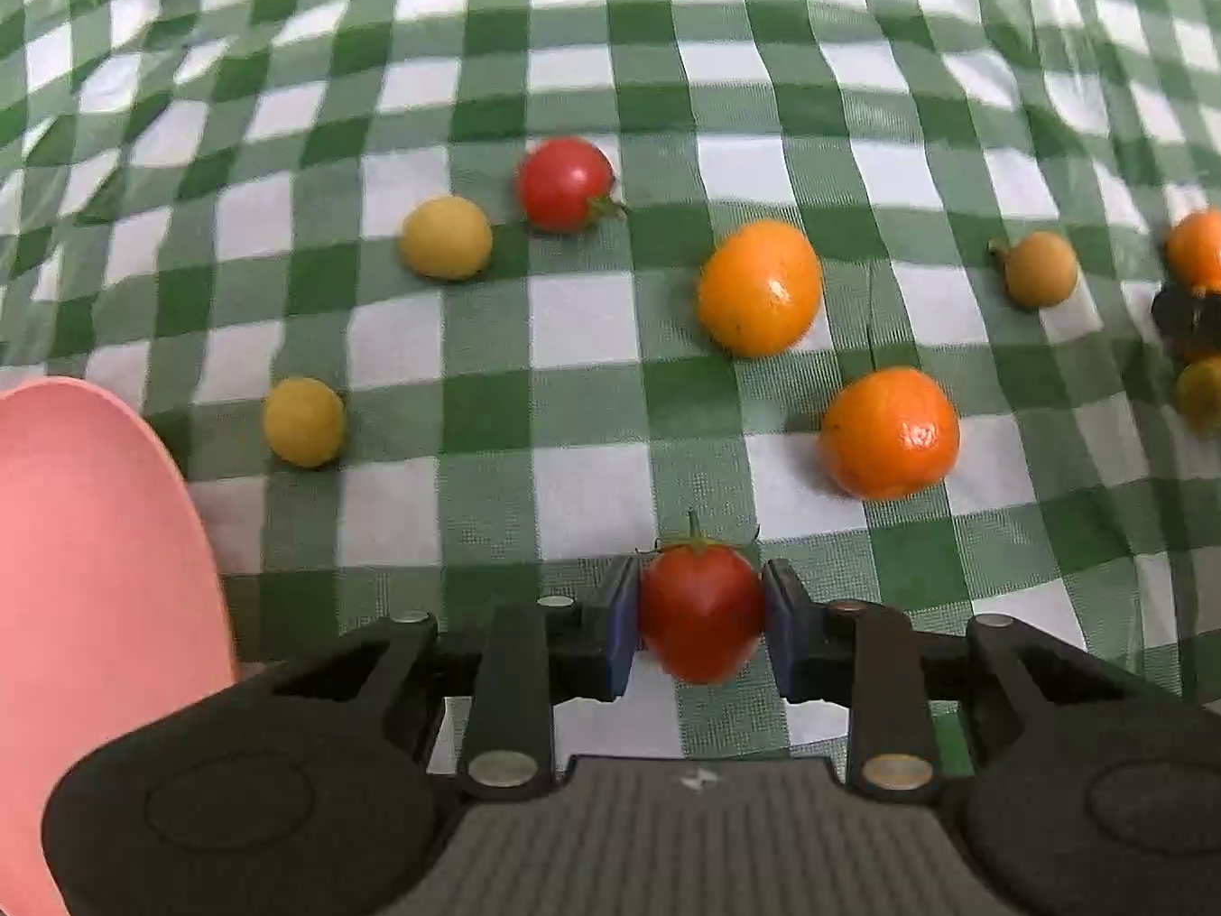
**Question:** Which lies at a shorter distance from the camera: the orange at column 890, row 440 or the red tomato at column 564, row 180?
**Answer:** The orange.

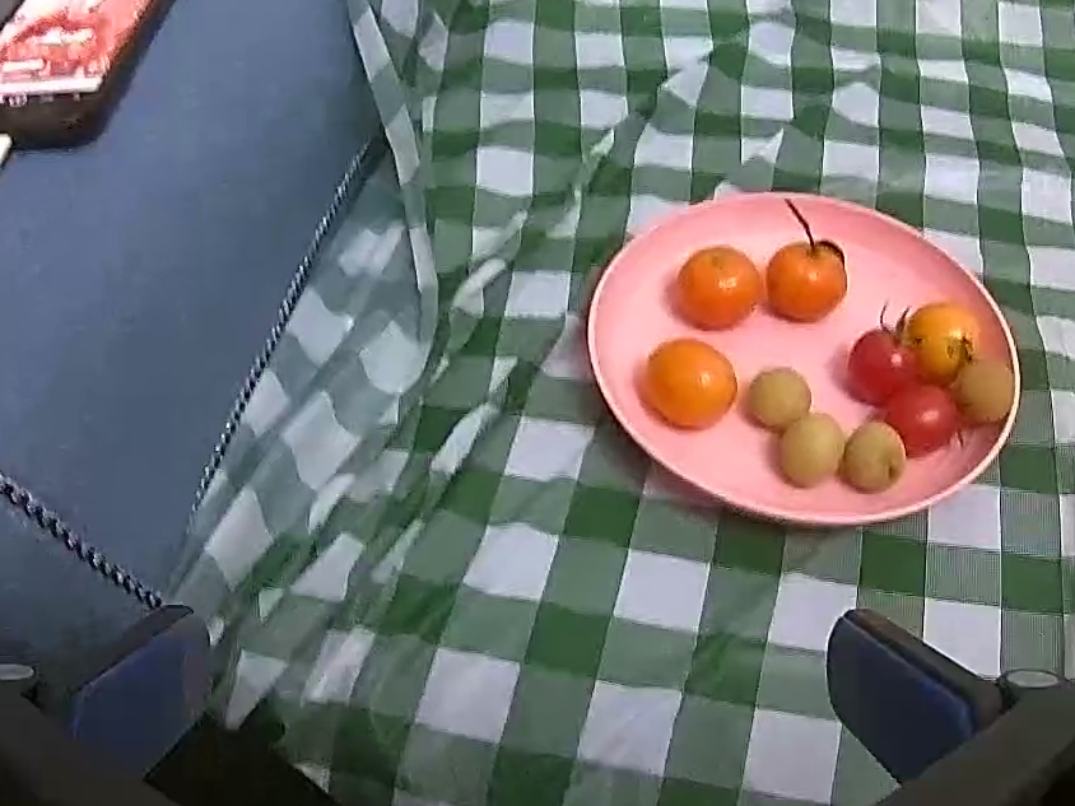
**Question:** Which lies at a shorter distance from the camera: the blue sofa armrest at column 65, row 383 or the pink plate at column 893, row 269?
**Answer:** The blue sofa armrest.

